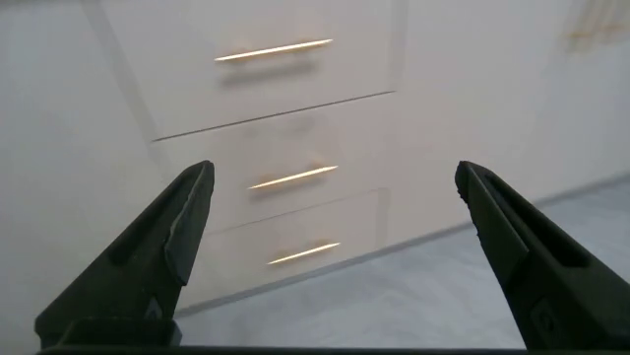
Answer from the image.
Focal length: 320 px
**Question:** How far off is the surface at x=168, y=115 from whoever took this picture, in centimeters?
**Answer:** That's 45.6 cm.

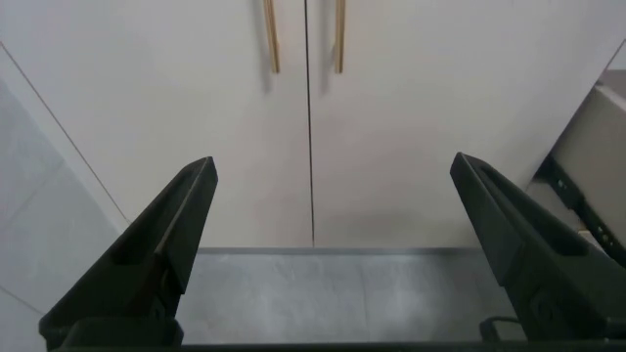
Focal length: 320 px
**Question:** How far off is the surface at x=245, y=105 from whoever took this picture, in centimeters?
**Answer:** That's 41.1 cm.

